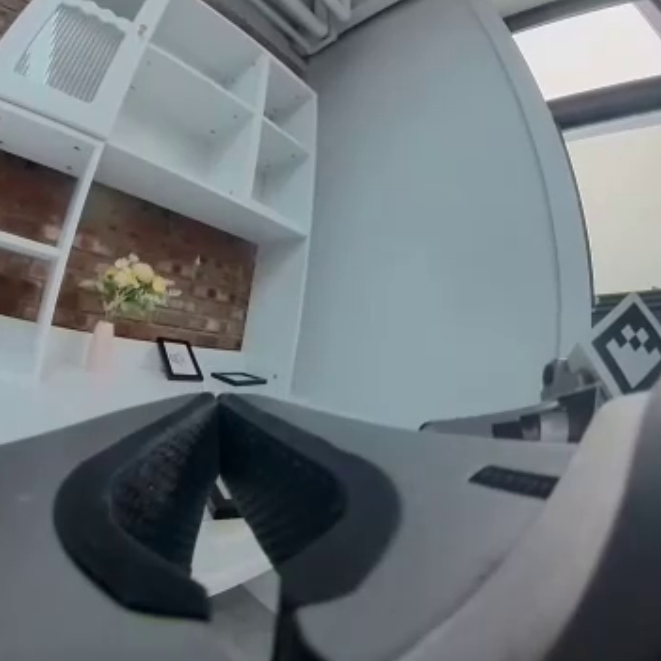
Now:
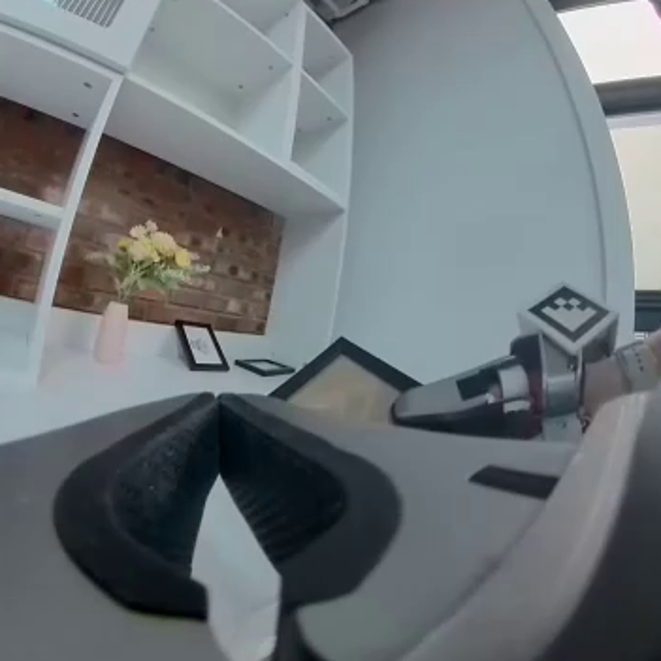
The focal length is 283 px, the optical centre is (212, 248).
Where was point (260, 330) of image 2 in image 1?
[238, 346]
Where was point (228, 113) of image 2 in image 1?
[200, 157]
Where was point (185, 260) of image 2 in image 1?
[160, 286]
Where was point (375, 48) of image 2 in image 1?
[343, 81]
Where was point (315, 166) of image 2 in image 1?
[279, 201]
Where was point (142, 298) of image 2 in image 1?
[127, 318]
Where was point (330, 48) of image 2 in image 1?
[295, 89]
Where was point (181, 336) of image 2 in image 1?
[162, 351]
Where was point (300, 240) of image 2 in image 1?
[270, 265]
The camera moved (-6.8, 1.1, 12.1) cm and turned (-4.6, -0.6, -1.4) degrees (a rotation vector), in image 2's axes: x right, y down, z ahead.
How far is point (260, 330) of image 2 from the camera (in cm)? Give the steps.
Same point in image 1: (238, 346)
Lens distortion: small
Without the rotation = (238, 346) rotated by (4.6, 0.6, 1.4) degrees = (238, 322)
Shift in x = 238 − 260 = -22 px
Pixels from centre = 238 − 212 = 26 px
Depth = (focal length × move right − pixels from centre × move ahead) ÷ shift = (283 × (-6.8) − 26 × 12.1) ÷ (-22) = (-1924.4 − 314.6) ÷ (-22) = -2239 ÷ (-22) = 101.8 cm
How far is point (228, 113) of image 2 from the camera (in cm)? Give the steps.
Same point in image 1: (200, 157)
Lens distortion: too large to triangulate
Depth ≈ 83.5 cm
